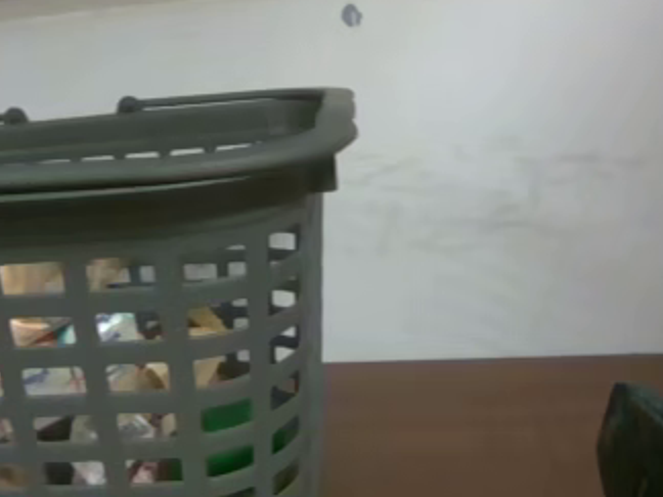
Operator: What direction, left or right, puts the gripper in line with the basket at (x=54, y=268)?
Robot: left
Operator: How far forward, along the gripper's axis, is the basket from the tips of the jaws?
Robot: 15.2 centimeters
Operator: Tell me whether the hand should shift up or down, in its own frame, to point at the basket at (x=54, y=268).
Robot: down
